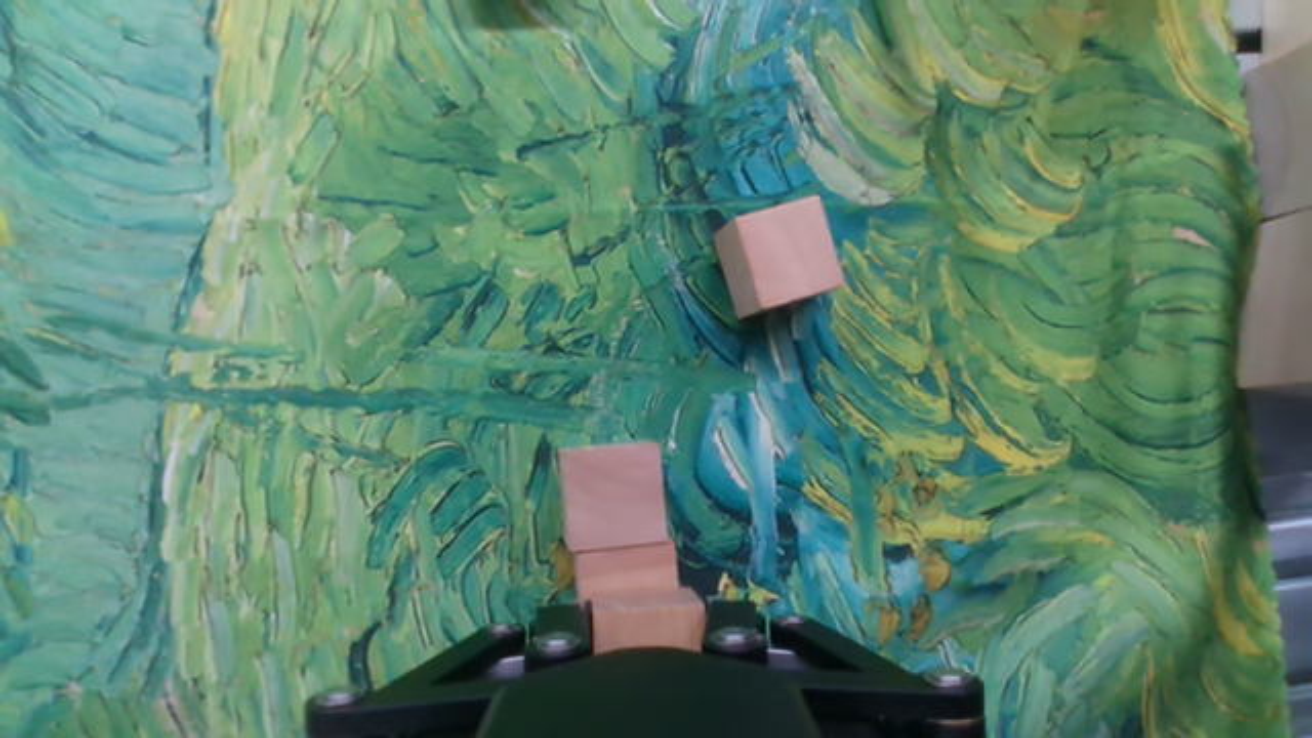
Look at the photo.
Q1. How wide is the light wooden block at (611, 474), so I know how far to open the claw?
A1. Roughly 30 millimeters

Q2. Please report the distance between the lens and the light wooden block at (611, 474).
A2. Roughly 280 millimeters

